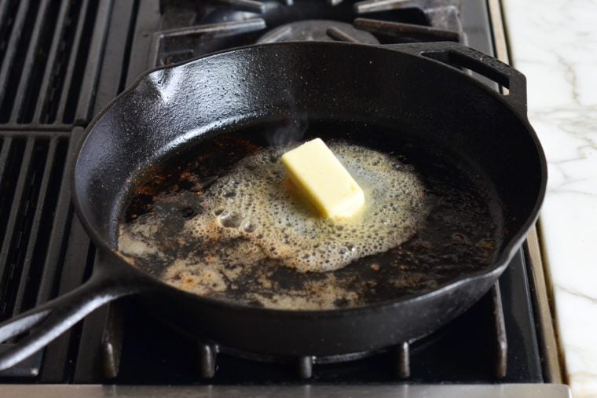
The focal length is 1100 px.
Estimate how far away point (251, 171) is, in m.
0.789
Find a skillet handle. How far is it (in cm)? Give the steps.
Location: (474, 65)
Edge pixels: (386, 45), (525, 90)
Size in the image = sqrt((525 - 386)^2 + (90 - 45)^2) = 146 px
Real size: about 10.0 cm
Distance from the camera = focal length * real size / size in the image = 1100 * 10.0 / 146 = 75.3 cm
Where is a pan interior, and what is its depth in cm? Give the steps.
Location: (280, 285)
Edge pixels: (122, 219), (499, 226)
Size in the image = sqrt((499 - 122)^2 + (226 - 219)^2) = 377 px
Real size: about 25.2 cm
Distance from the camera = focal length * real size / size in the image = 1100 * 25.2 / 377 = 73.5 cm
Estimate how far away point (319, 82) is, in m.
0.826
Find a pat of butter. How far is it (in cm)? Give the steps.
Location: (324, 179)
Edge pixels: (294, 149), (355, 212)
Size in the image = sqrt((355 - 294)^2 + (212 - 149)^2) = 88 px
Real size: about 5.9 cm
Distance from the camera = focal length * real size / size in the image = 1100 * 5.9 / 88 = 73.8 cm
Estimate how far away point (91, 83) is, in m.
0.857
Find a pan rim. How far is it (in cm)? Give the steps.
Location: (359, 309)
Edge pixels: (72, 179), (540, 207)
Size in the image = sqrt((540 - 72)^2 + (207 - 179)^2) = 469 px
Real size: about 25.7 cm
Distance from the camera = focal length * real size / size in the image = 1100 * 25.7 / 469 = 60.3 cm
